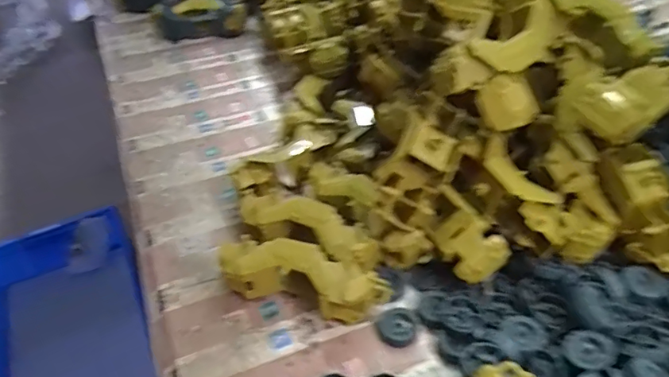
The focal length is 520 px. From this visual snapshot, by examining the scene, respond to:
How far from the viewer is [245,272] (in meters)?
0.518

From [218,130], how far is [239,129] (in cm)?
3.1

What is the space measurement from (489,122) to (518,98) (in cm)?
3.6

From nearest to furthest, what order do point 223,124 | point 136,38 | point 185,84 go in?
point 223,124 < point 185,84 < point 136,38

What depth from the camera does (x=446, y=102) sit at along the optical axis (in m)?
0.550

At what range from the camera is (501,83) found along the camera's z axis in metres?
0.519

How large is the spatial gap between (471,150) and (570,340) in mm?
206

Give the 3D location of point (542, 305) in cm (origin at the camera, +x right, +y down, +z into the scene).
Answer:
(20.2, 11.3, 50.9)

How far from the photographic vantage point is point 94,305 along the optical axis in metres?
1.438

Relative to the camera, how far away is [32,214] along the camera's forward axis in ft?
6.413

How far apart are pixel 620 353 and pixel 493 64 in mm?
285

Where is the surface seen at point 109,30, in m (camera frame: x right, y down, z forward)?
(-0.465, -0.326, 1.081)

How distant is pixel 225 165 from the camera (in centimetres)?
72.7

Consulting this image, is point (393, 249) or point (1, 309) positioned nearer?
point (393, 249)

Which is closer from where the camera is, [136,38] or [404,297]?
[404,297]

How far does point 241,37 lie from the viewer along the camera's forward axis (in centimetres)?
102.2

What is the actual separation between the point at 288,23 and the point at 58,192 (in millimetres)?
1527

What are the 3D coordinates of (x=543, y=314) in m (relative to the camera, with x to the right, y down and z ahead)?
(0.200, 0.121, 0.501)

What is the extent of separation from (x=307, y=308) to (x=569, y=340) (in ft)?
0.821

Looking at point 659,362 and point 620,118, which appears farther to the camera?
point 620,118

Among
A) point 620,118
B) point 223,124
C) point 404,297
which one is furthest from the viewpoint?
point 223,124

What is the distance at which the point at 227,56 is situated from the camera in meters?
0.974

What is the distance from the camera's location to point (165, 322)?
0.551 m
